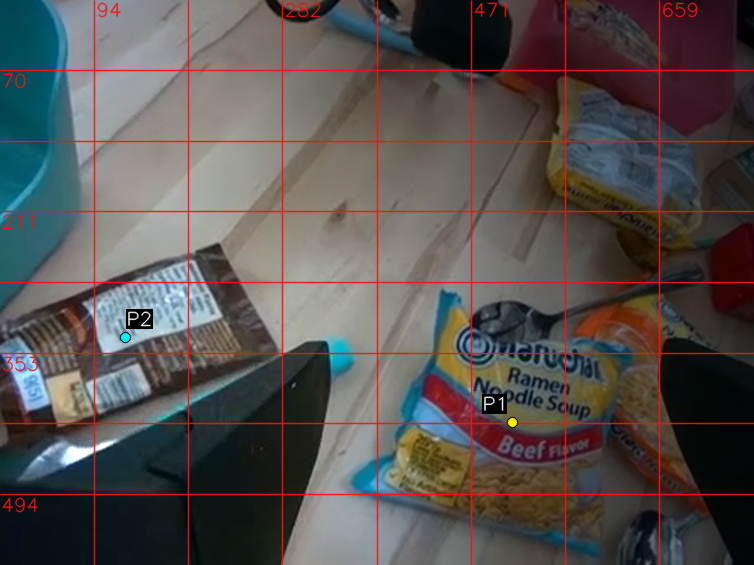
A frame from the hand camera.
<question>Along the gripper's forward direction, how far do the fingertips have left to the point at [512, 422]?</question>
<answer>13.9 centimetres</answer>
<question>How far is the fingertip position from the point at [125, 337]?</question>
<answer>24.1 centimetres</answer>
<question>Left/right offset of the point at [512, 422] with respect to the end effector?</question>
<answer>right 2.2 centimetres</answer>
